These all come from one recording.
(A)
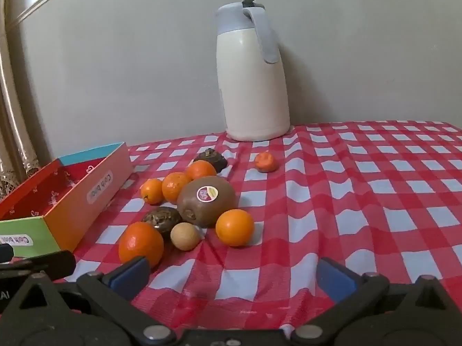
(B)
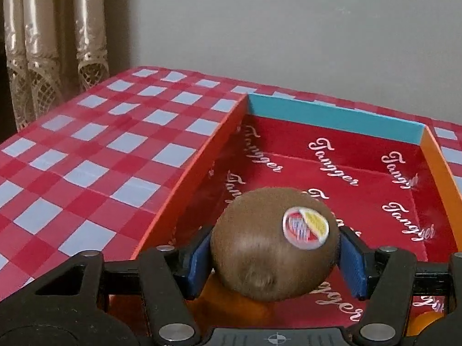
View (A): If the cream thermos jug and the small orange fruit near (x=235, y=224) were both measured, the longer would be the cream thermos jug.
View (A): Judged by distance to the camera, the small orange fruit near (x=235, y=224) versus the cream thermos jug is closer.
